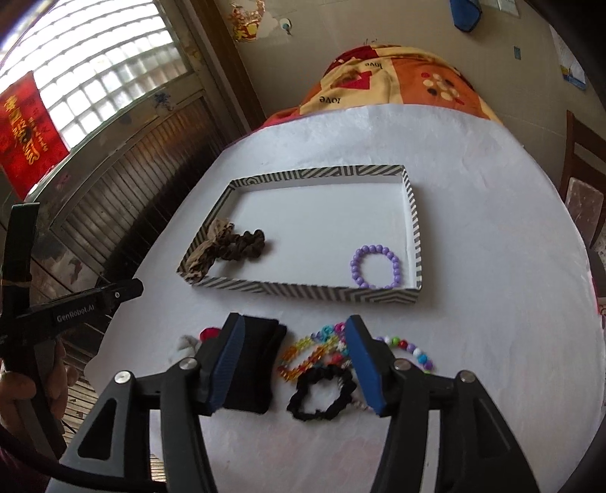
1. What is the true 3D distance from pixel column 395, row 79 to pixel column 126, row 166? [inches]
Somewhere around 29.4 in.
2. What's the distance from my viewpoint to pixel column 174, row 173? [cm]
Somewhere near 59.6 cm.
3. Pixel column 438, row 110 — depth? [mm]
The depth is 358 mm.
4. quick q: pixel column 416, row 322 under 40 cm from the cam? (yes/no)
yes
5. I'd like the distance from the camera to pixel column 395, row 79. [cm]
It's 44.4 cm away.
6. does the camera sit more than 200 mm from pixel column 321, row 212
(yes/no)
yes
